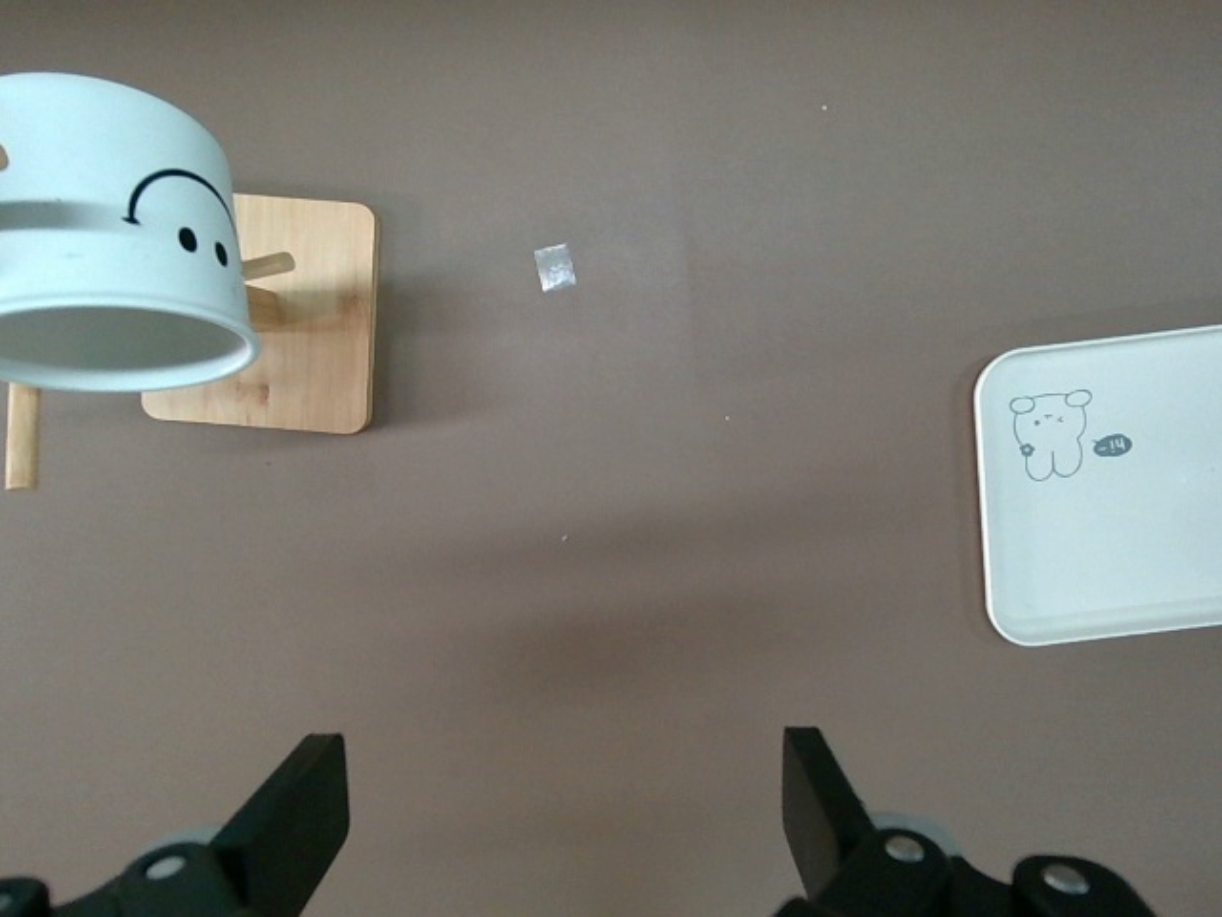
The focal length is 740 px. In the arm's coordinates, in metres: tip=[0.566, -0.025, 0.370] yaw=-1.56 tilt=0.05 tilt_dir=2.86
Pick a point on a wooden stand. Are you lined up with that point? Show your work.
Wooden stand: at (266, 316)
Going straight down, the gripper lands at: (609, 484)
Offset right in the picture ≈ -0.230 m
Offset up in the picture ≈ 0.124 m
Picture right, in the arm's axes = (cos(yaw), sin(yaw)) = (cos(-1.56), sin(-1.56)) = (0.011, -1.000)
Picture up, in the arm's axes = (-sin(yaw), cos(yaw)) = (1.000, 0.011)
Move = offset right × picture right + offset up × picture up = -0.230 × (0.011, -1.000) + 0.124 × (1.000, 0.011) = (0.121, 0.231) m
Target = tip + move = (0.566, -0.025) + (0.121, 0.231) = (0.687, 0.206) m
Length of the move = √(0.121² + 0.231²) = 0.261 m
Lined up (within 0.02 m)? 0.261 ≥ 0.02, so no
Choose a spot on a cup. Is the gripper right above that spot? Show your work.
Cup: at (115, 230)
Going straight down, the gripper lands at: (609, 484)
Offset right in the picture ≈ -0.154 m
Offset up in the picture ≈ 0.133 m
Picture right, in the arm's axes = (cos(yaw), sin(yaw)) = (cos(-1.56), sin(-1.56)) = (0.011, -1.000)
Picture up, in the arm's axes = (-sin(yaw), cos(yaw)) = (1.000, 0.011)
Move = offset right × picture right + offset up × picture up = -0.154 × (0.011, -1.000) + 0.133 × (1.000, 0.011) = (0.131, 0.155) m
Target = tip + move = (0.566, -0.025) + (0.131, 0.155) = (0.697, 0.130) m
Length of the move = √(0.131² + 0.155²) = 0.203 m
Lined up (within 0.02 m)? 0.203 ≥ 0.02, so no
